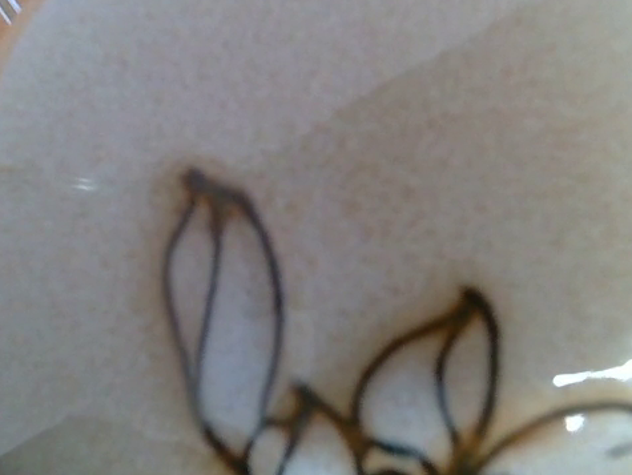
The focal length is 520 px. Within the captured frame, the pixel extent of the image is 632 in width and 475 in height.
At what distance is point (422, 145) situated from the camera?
0.283 m

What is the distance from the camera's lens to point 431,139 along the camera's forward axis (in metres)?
0.282

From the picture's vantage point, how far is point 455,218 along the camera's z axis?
277mm

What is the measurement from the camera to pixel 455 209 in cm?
27.7

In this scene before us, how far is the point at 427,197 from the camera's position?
0.917ft

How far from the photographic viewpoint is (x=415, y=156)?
0.927 ft
